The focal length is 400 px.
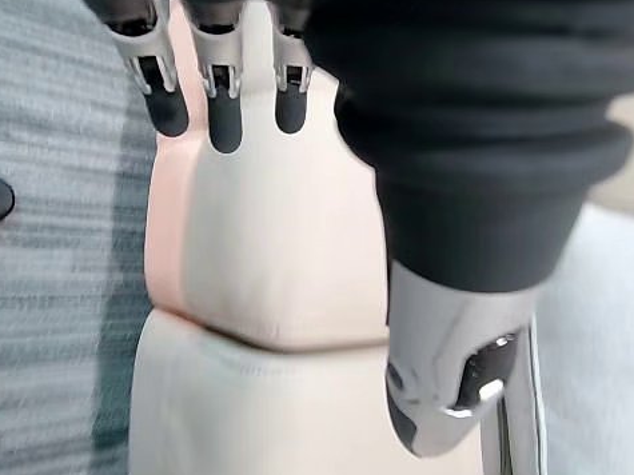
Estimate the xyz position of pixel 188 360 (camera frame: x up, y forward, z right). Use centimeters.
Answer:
(-11.6, 38.3, -12.2)

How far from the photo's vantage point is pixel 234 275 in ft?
1.094

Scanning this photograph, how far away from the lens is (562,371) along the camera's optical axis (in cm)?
39.6

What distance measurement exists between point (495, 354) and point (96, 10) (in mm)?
113

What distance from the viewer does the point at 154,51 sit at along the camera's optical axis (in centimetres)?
12.3

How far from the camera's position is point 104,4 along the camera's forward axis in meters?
0.087

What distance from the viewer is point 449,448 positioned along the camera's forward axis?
0.320 ft

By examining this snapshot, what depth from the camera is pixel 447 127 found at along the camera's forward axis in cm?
5.5

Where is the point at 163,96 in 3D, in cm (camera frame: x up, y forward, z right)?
(5.2, 14.2, -5.6)

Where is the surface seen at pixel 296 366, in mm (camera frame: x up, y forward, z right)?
(-96, 310, -16)

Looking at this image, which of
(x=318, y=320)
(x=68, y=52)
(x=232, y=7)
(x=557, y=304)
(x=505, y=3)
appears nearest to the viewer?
(x=505, y=3)

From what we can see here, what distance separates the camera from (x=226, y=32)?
133 mm

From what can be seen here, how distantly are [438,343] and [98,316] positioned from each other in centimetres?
59.9

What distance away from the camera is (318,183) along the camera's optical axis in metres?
0.306

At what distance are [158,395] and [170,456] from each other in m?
0.062

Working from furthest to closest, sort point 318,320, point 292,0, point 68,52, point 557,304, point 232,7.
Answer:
point 68,52, point 557,304, point 318,320, point 232,7, point 292,0

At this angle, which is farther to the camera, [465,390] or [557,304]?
[557,304]

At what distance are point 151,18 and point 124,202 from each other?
1.767ft

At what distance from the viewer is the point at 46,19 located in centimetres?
53.0

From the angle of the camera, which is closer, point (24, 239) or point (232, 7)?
point (232, 7)

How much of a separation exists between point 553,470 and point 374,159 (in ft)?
1.496

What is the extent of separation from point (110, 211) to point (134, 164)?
0.262ft

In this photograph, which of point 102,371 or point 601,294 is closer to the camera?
point 601,294
